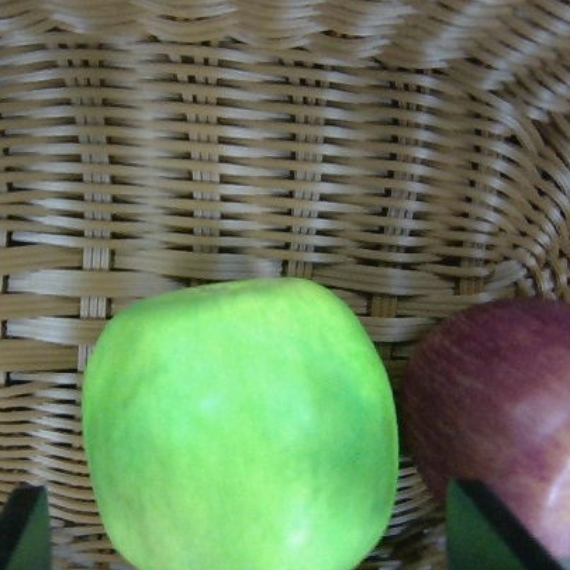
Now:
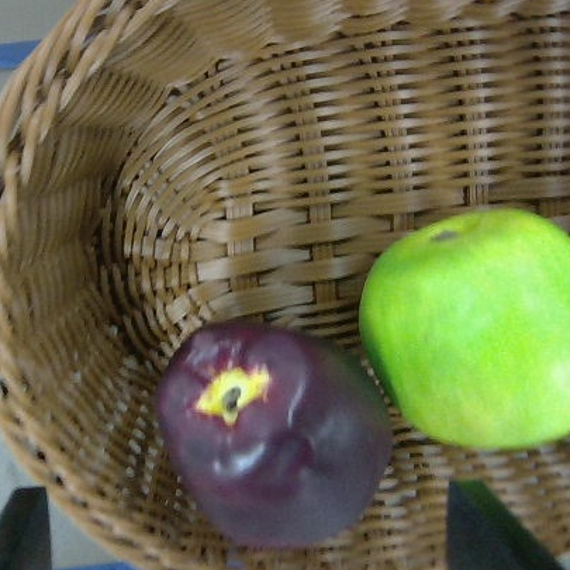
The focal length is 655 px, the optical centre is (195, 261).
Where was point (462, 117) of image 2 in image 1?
[292, 174]
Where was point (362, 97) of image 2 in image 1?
[169, 124]
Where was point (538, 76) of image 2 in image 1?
[393, 143]
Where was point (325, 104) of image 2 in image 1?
[120, 123]
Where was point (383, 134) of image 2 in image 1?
[190, 176]
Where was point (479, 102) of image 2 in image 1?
[316, 159]
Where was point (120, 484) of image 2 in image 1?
out of view
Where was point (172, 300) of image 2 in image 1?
out of view
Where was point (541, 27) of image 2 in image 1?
[406, 83]
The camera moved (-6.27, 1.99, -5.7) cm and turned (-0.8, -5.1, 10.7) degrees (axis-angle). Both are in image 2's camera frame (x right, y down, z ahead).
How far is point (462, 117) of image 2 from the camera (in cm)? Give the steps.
In image 1: (292, 174)
Lens distortion: small
Without the rotation = (292, 174) rotated by (0.8, 5.1, -10.7) degrees = (333, 141)
Shift in x = 333 - 462 = -129 px
Pixels from centre = 333 - 195 = 138 px
Depth = (focal length · move right - pixels from centre · move ahead) / shift = (655 · (-6.27) - 138 · (-5.7)) / (-129) = (-4106.85 - (-786.6)) / (-129) = -3320.25 / (-129) = 25.7 cm
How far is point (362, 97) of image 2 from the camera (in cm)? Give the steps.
In image 1: (169, 124)
Lens distortion: small
Without the rotation = (169, 124) rotated by (0.8, 5.1, -10.7) degrees = (201, 116)
Shift in x = 201 - 362 = -161 px
Pixels from centre = 201 - 195 = 6 px
Depth = (focal length · move right - pixels from centre · move ahead) / shift = (655 · (-6.27) - 6 · (-5.7)) / (-161) = (-4106.85 - (-34.2)) / (-161) = -4072.65 / (-161) = 25.3 cm
